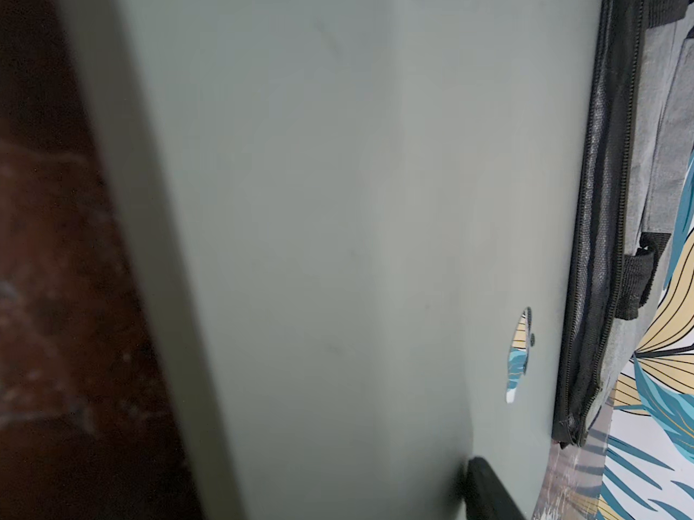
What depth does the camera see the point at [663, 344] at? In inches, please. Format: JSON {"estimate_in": 19.0}
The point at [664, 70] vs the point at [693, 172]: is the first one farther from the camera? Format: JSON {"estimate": false}
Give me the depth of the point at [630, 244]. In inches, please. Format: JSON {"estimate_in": 7.8}
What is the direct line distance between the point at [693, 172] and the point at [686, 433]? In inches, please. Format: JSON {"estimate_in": 15.4}
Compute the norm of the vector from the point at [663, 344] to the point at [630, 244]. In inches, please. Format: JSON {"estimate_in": 17.0}
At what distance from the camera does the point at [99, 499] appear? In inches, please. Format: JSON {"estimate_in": 2.6}
